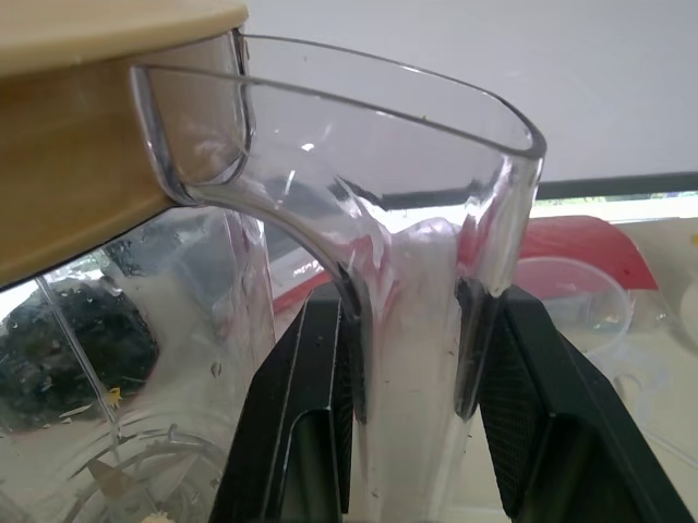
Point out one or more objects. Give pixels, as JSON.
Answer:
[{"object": "white wall", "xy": [436, 64]}]

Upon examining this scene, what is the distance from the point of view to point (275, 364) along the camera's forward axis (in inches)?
2.58

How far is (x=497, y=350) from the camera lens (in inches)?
2.86

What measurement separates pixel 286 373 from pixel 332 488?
0.019 metres

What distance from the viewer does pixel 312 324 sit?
71 millimetres

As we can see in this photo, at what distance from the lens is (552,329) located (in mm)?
72

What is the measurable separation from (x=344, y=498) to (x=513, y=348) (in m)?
0.037

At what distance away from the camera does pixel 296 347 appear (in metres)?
0.068

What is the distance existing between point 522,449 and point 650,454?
0.053ft

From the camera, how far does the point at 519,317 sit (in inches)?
2.84

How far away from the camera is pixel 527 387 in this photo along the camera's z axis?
0.064 metres

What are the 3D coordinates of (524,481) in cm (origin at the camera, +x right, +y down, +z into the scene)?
(2.7, 3.4, 6.4)

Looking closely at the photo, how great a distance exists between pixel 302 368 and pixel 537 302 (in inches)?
1.71

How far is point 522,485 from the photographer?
0.213 feet

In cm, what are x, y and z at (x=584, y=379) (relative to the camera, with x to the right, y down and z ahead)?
(3.6, 1.8, 6.4)
